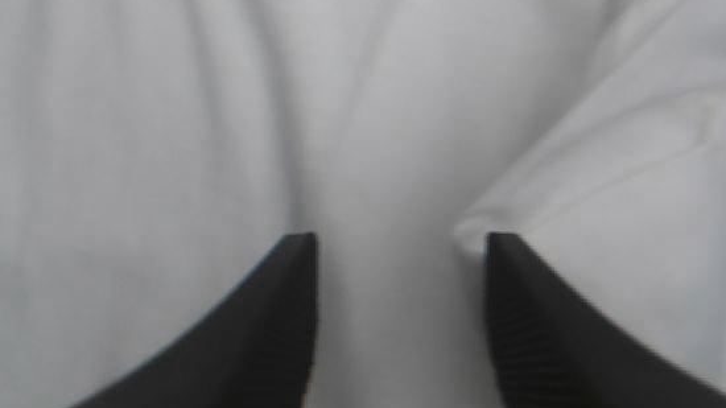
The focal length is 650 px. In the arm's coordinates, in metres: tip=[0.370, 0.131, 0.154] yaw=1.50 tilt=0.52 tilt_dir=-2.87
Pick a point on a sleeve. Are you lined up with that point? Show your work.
Sleeve: at (621, 196)
Spot straight below the gripper: (434, 250)
Error right in the image ≈ 0.050 m
Error up in the image ≈ 0.017 m
Image right, in the arm's axes = (cos(yaw), sin(yaw)) = (cos(1.50), sin(1.50)) = (0.071, 0.997)
Image up, in the arm's axes = (-sin(yaw), cos(yaw)) = (-0.997, 0.071)
Move = error right · image right + error up · image up = 0.050 · (0.071, 0.997) + 0.017 · (-0.997, 0.071) = (-0.013, 0.051) m
New position = tip + move = (0.370, 0.131) + (-0.013, 0.051) = (0.357, 0.182) m
Distance to move = √((-0.013)² + 0.051²) = 0.053 m
Lined up (within 0.02 m)? 0.053 ≥ 0.02, so no
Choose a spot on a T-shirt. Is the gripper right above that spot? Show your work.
T-shirt: at (400, 41)
Spot straight below the gripper: (434, 250)
Error right in the image ≈ -0.010 m
Error up in the image ≈ 0.060 m
Image right, in the arm's axes = (cos(yaw), sin(yaw)) = (cos(1.50), sin(1.50)) = (0.071, 0.997)
Image up, in the arm's axes = (-sin(yaw), cos(yaw)) = (-0.997, 0.071)
Move = error right · image right + error up · image up = -0.010 · (0.071, 0.997) + 0.060 · (-0.997, 0.071) = (-0.061, -0.006) m
New position = tip + move = (0.370, 0.131) + (-0.061, -0.006) = (0.309, 0.125) m
Distance to move = √((-0.061)² + (-0.006)²) = 0.061 m
Lined up (within 0.02 m)? 0.061 ≥ 0.02, so no
